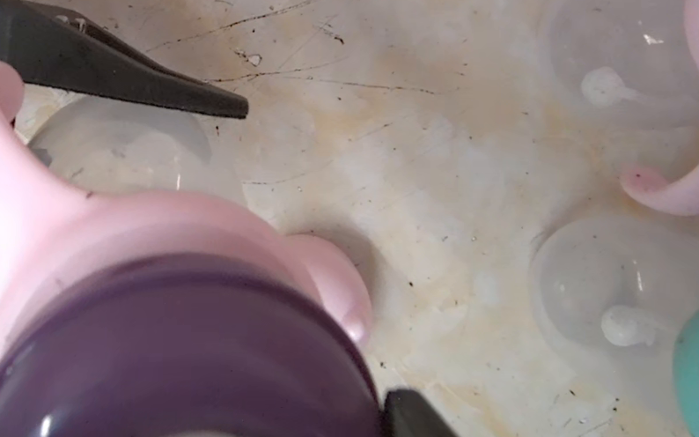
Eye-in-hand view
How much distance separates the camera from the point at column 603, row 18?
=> 14.1 inches
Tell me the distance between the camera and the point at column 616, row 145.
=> 14.6 inches
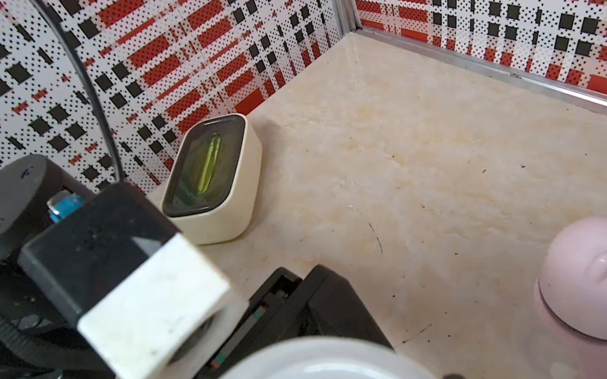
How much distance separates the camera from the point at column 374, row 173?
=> 21.0 inches
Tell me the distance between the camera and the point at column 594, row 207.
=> 15.7 inches
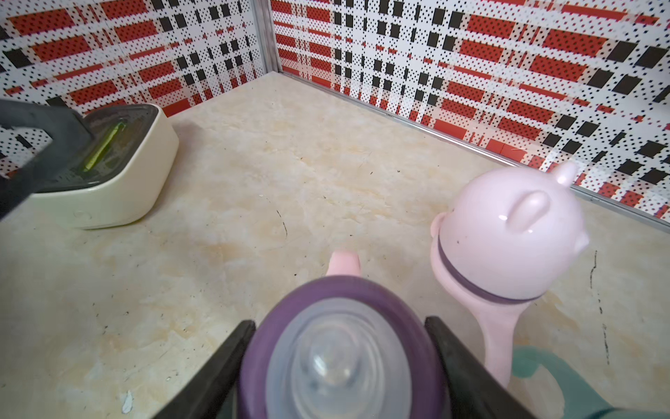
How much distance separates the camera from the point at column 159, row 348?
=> 9.4 inches
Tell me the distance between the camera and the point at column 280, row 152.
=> 17.3 inches
